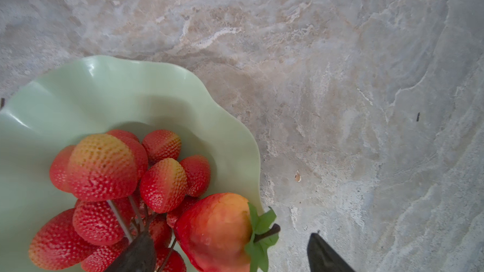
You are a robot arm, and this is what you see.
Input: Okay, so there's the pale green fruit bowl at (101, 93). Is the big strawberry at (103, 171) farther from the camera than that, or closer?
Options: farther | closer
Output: closer
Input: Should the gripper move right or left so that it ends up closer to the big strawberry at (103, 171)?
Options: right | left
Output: left
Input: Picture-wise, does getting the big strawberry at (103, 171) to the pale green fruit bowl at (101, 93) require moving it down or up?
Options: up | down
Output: up
